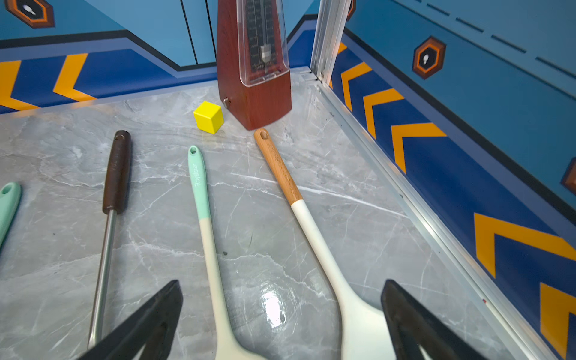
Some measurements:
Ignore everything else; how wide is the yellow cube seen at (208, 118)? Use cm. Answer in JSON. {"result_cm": 4.3}
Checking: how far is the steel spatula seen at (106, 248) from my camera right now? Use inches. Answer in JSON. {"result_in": 7.7}
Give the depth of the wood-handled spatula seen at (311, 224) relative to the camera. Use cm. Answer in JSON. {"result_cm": 22.4}
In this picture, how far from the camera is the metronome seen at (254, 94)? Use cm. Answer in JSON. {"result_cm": 28.4}
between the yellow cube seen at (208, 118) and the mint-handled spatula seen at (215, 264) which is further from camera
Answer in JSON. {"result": "yellow cube"}
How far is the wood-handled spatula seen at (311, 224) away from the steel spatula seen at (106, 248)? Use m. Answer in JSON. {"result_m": 0.206}
